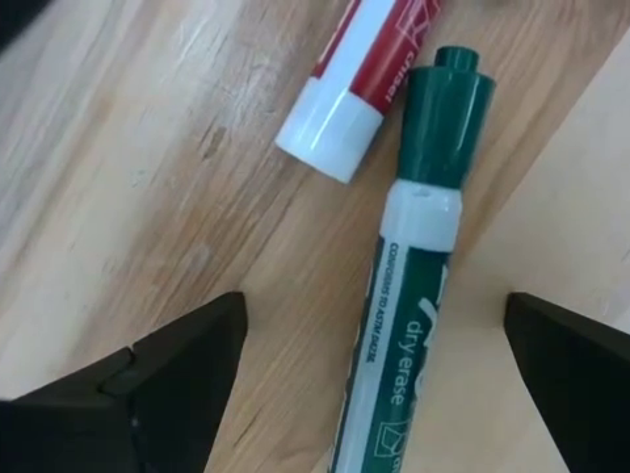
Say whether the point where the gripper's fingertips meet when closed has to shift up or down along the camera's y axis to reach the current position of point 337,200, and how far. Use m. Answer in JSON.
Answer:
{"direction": "up", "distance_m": 0.029}

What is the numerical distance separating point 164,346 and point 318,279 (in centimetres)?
4.1

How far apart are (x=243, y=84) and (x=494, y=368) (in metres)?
0.094

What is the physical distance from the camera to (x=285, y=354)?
0.109 metres

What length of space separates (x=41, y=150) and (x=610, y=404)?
0.128 meters

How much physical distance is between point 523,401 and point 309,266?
0.223ft

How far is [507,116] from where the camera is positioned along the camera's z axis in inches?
3.77

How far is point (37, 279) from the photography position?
108mm

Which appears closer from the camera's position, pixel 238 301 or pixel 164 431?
pixel 164 431

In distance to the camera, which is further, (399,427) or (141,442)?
(399,427)

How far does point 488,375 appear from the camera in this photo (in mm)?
108

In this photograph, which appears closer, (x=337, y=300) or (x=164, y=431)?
(x=164, y=431)

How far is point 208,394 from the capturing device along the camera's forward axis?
0.282 ft

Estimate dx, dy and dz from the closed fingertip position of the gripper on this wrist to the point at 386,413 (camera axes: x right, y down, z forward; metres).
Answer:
(-0.001, 0.019, -0.015)

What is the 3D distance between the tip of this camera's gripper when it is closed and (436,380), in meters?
0.023

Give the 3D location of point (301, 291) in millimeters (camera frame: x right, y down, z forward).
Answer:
(-3, 13, 106)

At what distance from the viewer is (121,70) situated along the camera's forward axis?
9.7 centimetres

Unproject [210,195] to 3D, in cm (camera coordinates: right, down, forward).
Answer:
(-2.4, -1.0, 10.2)

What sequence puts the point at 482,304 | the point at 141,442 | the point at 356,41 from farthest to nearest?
the point at 482,304
the point at 356,41
the point at 141,442

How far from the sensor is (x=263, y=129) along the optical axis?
99mm

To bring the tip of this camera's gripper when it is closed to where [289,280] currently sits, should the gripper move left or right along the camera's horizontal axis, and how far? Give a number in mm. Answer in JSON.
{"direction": "left", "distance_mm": 23}

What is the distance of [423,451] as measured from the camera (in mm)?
113

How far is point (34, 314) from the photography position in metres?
0.110

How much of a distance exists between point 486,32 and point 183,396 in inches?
3.82

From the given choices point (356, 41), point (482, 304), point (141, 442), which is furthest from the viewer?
point (482, 304)

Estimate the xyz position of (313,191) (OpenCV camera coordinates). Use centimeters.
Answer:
(0.0, -1.1, 10.1)

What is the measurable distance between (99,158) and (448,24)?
0.279 ft
